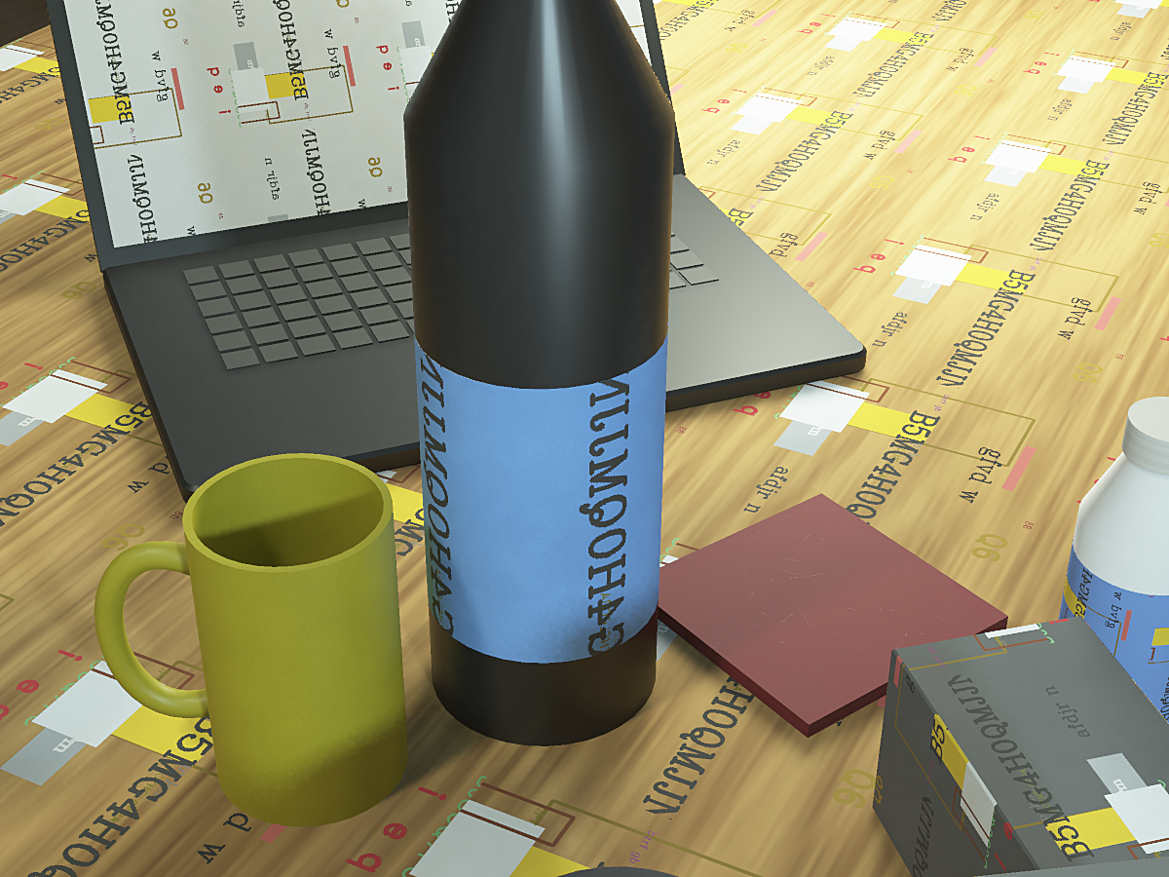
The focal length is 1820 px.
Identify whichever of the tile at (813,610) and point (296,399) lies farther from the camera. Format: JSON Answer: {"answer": "point (296,399)"}
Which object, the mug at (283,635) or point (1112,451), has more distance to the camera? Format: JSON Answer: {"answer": "point (1112,451)"}
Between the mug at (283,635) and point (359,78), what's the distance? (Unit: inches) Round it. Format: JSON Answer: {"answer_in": 20}
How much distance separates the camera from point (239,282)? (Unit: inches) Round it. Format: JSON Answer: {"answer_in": 38}
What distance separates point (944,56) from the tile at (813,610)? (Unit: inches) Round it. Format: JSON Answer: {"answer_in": 26}
